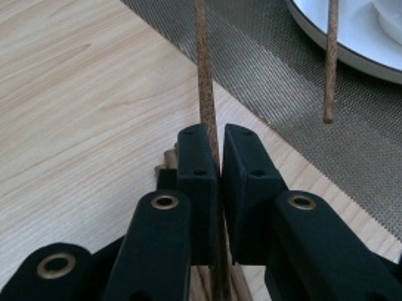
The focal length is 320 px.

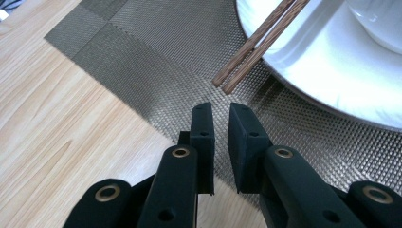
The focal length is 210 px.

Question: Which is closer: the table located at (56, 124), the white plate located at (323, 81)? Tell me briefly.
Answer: It looks like the white plate is nearer.

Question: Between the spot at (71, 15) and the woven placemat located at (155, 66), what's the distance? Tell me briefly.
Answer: Straight line: 12.5 cm.

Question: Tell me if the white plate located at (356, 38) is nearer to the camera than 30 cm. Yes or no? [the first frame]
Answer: Yes.

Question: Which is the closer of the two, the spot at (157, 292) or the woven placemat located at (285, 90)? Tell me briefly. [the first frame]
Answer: That would be the spot at (157, 292).

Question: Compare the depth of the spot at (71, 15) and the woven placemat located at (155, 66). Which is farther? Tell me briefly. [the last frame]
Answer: The spot at (71, 15) is deeper.

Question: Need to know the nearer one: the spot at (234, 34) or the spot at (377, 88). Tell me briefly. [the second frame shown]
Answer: Should be the spot at (377, 88).

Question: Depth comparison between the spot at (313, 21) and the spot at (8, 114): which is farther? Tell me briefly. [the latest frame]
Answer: The spot at (8, 114), I'd say.

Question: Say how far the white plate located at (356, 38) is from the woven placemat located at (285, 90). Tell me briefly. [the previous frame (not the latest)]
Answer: Around 7.3 cm.

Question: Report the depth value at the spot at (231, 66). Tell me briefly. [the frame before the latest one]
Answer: Depth: 22.6 cm.

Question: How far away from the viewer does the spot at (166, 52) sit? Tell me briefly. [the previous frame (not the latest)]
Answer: Somewhere near 23.0 cm.

